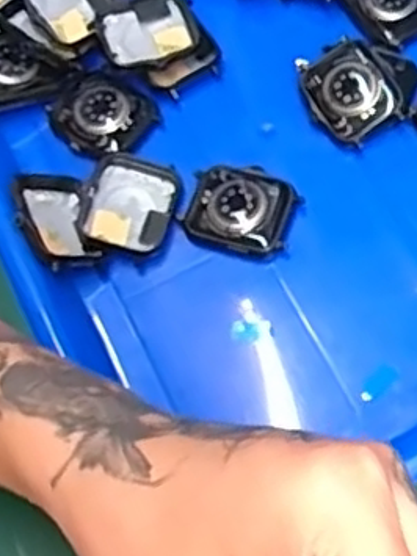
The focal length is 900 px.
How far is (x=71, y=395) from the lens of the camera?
263 mm

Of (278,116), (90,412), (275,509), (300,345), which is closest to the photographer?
(275,509)

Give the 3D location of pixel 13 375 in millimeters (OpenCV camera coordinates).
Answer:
(-57, 28, 274)

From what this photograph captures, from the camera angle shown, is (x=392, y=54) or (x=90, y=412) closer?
(x=90, y=412)

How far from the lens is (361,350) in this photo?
1.184ft

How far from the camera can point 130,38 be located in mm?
414

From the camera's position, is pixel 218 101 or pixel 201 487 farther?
pixel 218 101

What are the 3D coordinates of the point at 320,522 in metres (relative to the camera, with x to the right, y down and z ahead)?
(0.026, 0.056, 0.207)

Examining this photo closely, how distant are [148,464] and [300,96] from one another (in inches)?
8.64

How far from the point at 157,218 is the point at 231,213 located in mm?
33

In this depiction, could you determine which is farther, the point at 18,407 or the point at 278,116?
the point at 278,116

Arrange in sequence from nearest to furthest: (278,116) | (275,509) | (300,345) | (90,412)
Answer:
(275,509)
(90,412)
(300,345)
(278,116)

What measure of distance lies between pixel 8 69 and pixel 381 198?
0.177m

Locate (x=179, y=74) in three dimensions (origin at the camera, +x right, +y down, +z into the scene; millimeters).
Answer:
(-13, -93, 407)

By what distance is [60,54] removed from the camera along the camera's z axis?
41.4 cm

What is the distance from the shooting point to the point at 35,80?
1.355 feet

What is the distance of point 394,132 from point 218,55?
89 mm

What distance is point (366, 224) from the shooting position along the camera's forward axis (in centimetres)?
38.0

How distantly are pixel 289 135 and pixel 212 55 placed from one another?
52mm

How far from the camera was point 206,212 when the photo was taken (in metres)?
0.379

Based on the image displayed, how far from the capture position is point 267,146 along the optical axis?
40.2 cm

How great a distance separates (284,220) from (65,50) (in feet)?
0.429

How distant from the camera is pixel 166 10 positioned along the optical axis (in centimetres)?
41.6
